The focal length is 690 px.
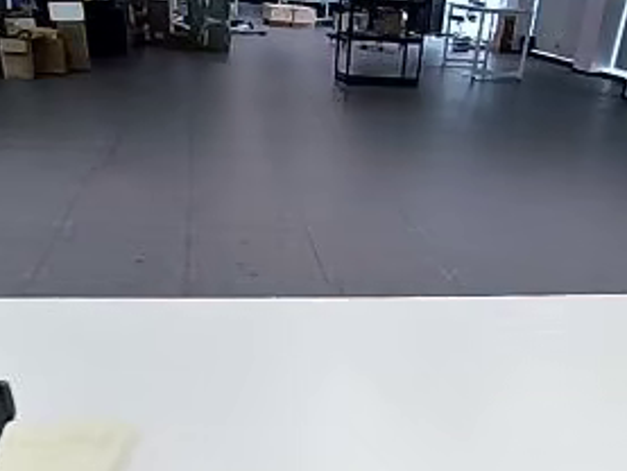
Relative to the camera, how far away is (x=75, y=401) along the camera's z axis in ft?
1.255

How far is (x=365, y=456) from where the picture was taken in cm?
34.9

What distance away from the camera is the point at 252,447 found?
1.151 feet

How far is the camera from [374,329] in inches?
19.25

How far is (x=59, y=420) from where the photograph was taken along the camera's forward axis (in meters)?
0.365

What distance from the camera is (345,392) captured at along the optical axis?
0.407 meters

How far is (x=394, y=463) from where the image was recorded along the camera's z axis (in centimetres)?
34.4
